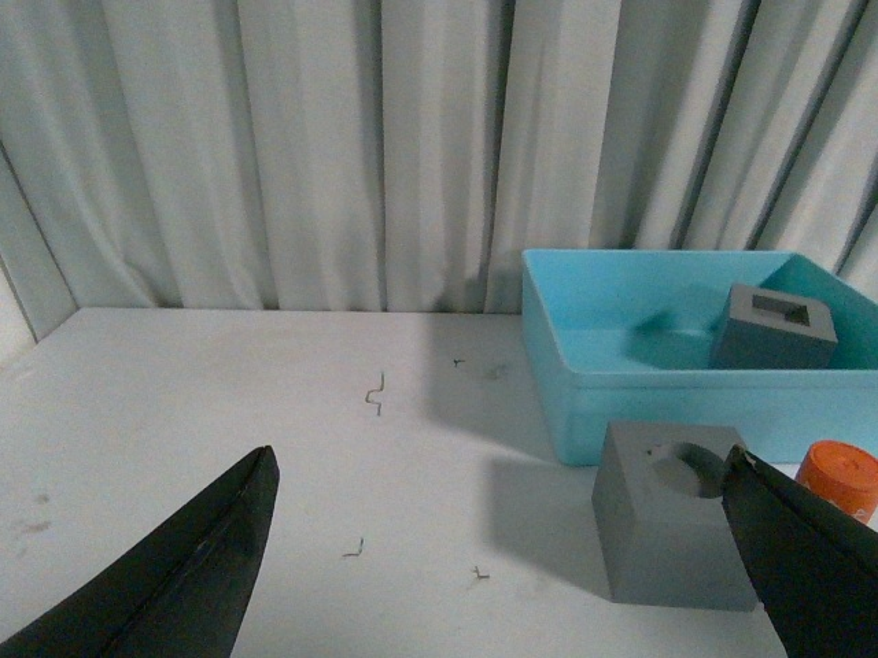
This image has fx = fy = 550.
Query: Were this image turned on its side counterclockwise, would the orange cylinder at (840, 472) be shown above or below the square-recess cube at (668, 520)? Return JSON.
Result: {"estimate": "above"}
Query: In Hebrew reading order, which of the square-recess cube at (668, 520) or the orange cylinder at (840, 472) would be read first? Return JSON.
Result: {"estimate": "the orange cylinder"}
